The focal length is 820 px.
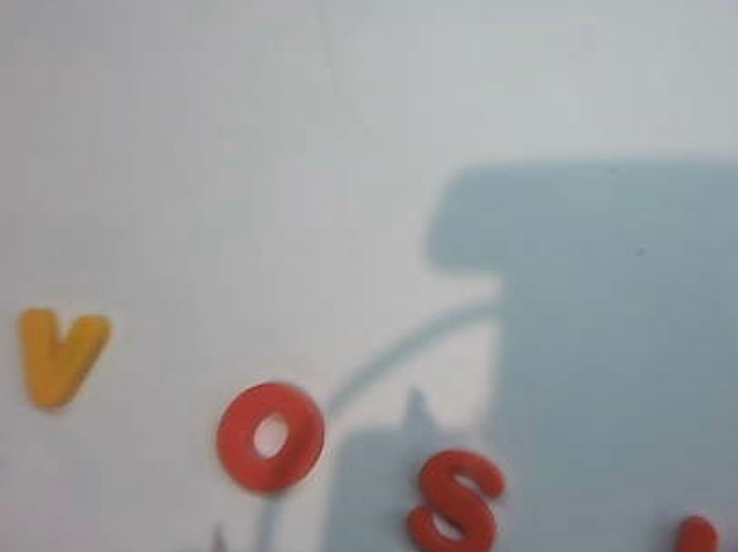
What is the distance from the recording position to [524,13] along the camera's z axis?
0.655 feet

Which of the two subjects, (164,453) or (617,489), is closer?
(617,489)

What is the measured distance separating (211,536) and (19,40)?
0.466 ft

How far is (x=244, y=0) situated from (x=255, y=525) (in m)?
0.132

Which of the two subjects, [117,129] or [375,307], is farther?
[117,129]

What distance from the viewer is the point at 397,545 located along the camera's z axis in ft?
0.615

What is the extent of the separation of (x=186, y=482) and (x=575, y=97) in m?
0.131

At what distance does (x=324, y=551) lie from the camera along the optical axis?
0.628ft

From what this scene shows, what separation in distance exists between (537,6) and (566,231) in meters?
0.057

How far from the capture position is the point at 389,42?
0.207 metres

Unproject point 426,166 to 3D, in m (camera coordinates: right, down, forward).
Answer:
(0.014, -0.027, 0.200)

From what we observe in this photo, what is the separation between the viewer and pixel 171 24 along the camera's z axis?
0.223 metres

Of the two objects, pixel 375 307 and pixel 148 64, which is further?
pixel 148 64

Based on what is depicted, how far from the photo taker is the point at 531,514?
7.13 inches

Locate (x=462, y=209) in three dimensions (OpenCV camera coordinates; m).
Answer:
(0.022, -0.016, 0.196)

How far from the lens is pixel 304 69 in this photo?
0.211 m

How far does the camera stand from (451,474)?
0.185 metres

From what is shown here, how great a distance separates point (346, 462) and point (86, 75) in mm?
123

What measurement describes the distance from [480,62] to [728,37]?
5.8 centimetres

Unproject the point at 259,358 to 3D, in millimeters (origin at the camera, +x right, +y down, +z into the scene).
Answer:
(-26, 20, 202)

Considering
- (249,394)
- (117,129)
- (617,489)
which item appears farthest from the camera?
(117,129)

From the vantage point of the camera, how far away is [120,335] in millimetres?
212

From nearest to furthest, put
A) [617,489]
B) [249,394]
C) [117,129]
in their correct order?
1. [617,489]
2. [249,394]
3. [117,129]
